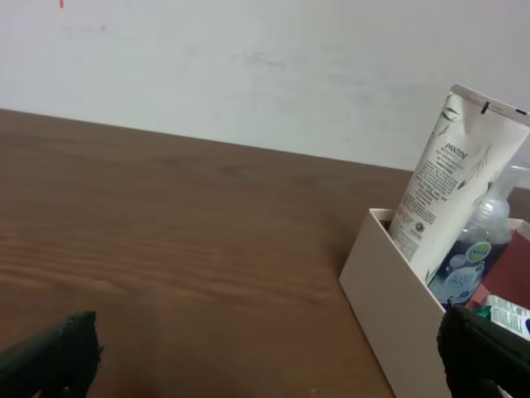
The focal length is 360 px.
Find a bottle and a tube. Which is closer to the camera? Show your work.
Bottle: at (478, 248), depth ≈ 31.4 cm
Tube: at (484, 127), depth ≈ 24.4 cm
Compare the depths: 24.4 < 31.4
Closer: tube
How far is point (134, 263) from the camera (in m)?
0.335
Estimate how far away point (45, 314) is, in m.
0.271
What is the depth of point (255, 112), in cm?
58.5
